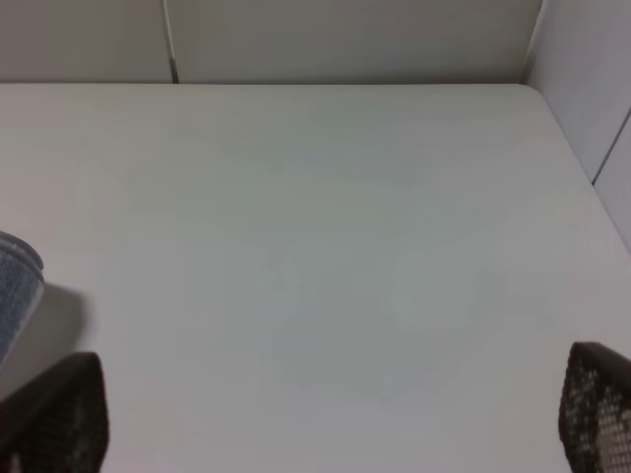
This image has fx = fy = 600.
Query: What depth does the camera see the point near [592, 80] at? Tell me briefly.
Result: The depth of the point near [592, 80] is 54.5 cm.
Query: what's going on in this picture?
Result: a mostly empty pale surface with upright panels at the back and right, a rounded grey-blue object partly in view on the left, and dark gripper tips in the bottom corners.
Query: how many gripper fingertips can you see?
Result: two
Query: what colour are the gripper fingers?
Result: black or very dark
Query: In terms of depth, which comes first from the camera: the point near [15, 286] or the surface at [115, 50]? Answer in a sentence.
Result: Comparing the point near [15, 286] and the surface at [115, 50], the smaller distance from the camera belongs to the point near [15, 286].
